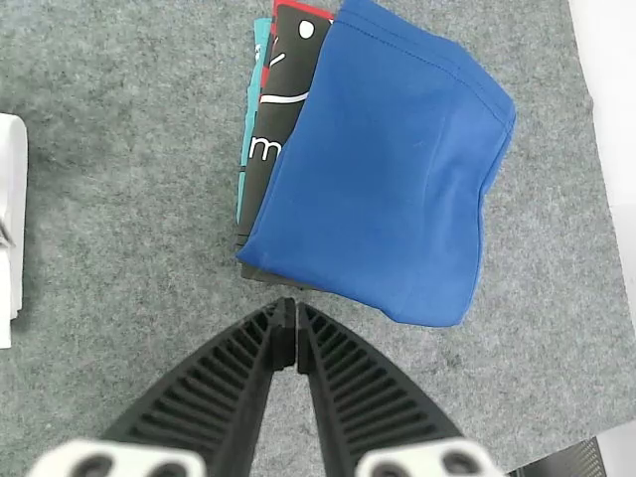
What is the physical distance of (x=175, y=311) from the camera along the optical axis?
0.972 ft

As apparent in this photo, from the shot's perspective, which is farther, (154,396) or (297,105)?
(297,105)

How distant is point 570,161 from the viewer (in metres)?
0.41

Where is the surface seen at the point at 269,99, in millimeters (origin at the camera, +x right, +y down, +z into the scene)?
(-36, -86, 276)

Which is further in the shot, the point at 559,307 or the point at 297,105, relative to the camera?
the point at 559,307

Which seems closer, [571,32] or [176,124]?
[176,124]

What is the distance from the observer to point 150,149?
298 millimetres

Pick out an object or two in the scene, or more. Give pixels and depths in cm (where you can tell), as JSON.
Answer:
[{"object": "teal shirt", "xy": [250, 109]}, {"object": "black shirt", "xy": [283, 89], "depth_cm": 27.8}, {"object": "blue shirt", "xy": [388, 169], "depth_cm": 26.7}]

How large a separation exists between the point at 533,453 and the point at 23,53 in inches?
18.79

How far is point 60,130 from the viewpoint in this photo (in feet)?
0.92

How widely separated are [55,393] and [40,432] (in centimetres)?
2.4

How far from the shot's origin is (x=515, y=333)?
1.245ft

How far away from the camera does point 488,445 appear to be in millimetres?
363

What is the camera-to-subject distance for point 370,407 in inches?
3.54

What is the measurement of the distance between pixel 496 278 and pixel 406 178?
0.16 metres

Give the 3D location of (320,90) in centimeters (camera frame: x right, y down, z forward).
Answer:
(-0.4, -8.8, 26.6)

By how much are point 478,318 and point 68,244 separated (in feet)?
1.00

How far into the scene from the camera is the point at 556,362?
390 mm
